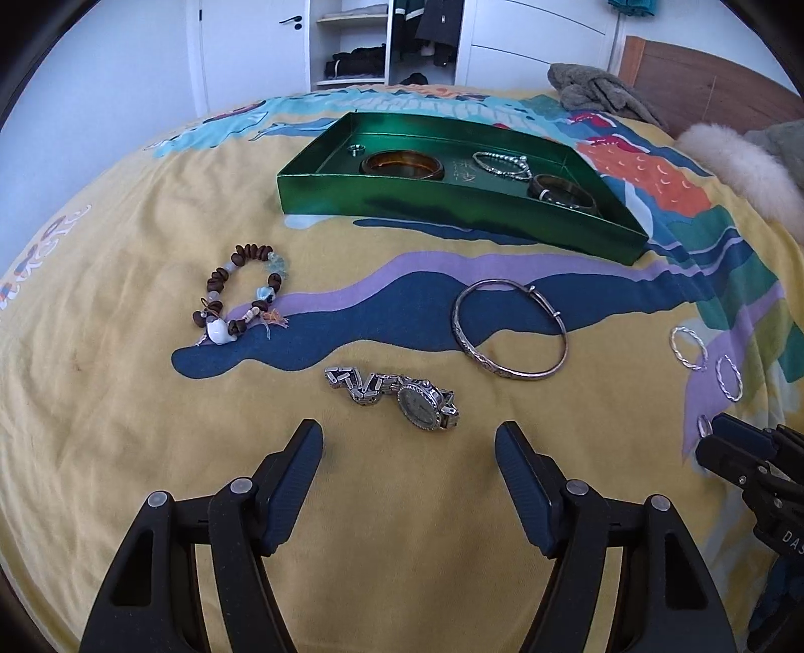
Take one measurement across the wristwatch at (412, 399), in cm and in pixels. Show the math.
Physical size ≈ 6.0 cm
Endpoints: (330, 367), (458, 417)
Size in pixels = √((458 - 330)² + (417 - 367)²) = 137 px
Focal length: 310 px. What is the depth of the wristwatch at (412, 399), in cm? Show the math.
Depth = focal length × physical size / size in pixels = 310 × 6.0 / 137 = 13.6 cm
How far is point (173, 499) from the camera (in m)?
0.062
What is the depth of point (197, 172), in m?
0.278
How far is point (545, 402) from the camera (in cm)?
13.8
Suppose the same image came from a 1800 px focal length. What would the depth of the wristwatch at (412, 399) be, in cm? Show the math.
Depth = focal length × physical size / size in pixels = 1800 × 6.0 / 137 = 78.8 cm
